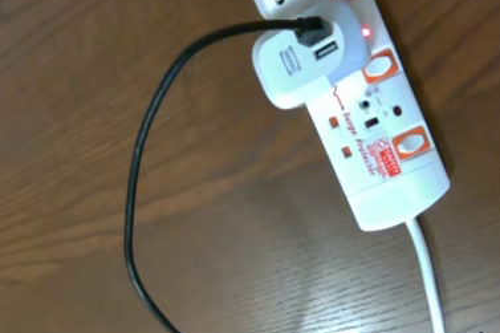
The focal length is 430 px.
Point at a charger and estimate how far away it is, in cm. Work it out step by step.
Pixel: (308, 59)
Endpoints: (260, 81), (360, 26)
Size in the image = √((360 - 260)² + (81 - 26)²) = 114 px
True size ≈ 6.6 cm
Depth = focal length · true size / size in the image = 430 · 6.6 / 114 = 24.9 cm
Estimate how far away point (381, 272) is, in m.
0.334
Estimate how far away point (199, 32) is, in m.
0.339
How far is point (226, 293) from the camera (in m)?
0.391
